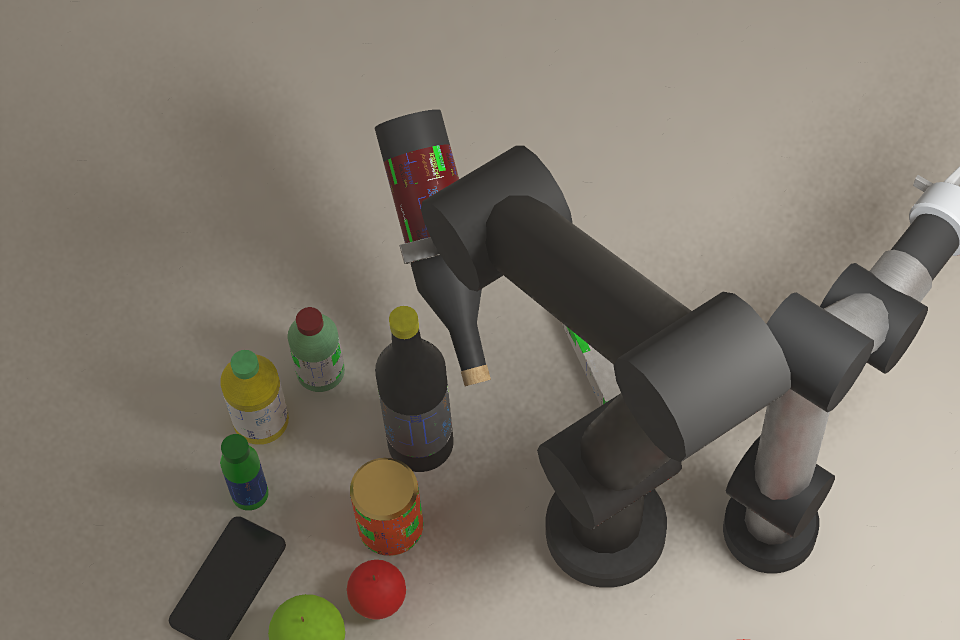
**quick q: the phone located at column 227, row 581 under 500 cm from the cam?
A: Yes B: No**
A

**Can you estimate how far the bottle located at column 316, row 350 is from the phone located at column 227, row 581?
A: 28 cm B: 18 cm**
A

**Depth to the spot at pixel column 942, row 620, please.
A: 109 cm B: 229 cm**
B

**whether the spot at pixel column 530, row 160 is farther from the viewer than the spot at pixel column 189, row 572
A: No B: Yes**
A

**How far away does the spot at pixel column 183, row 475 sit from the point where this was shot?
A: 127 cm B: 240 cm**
B

